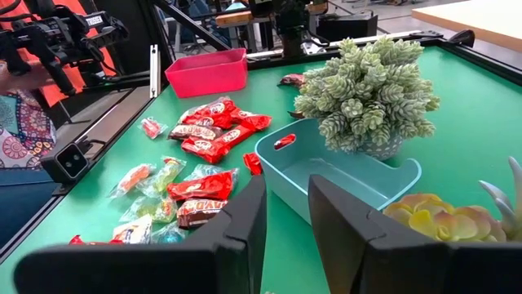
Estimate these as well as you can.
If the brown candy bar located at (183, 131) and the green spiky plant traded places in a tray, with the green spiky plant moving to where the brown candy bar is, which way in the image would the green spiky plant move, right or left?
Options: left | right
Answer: left
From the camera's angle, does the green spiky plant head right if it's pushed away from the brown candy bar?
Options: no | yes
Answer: yes
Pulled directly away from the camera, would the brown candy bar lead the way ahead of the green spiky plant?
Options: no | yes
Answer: yes
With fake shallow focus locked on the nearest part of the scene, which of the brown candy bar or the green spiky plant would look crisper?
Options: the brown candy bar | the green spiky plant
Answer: the green spiky plant
